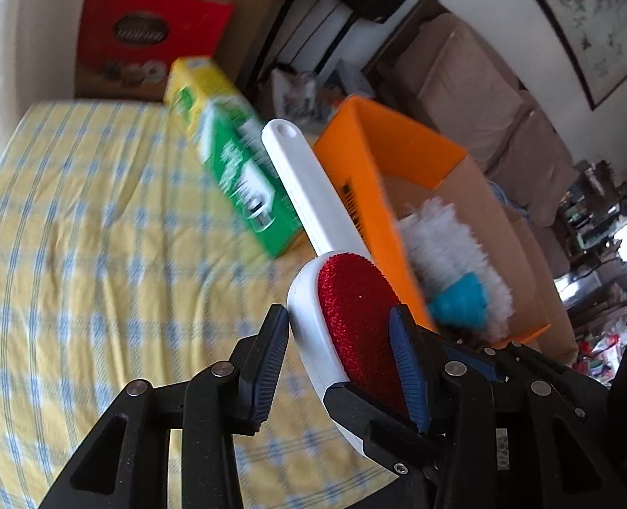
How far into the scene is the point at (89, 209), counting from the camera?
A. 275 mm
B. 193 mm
B
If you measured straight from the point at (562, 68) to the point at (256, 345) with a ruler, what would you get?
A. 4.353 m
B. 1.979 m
B
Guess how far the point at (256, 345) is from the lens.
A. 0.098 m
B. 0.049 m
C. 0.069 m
A
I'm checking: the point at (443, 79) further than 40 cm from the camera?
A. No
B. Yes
B
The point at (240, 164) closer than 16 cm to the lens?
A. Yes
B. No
B
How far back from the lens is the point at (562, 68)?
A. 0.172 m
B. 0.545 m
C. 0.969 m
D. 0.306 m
C
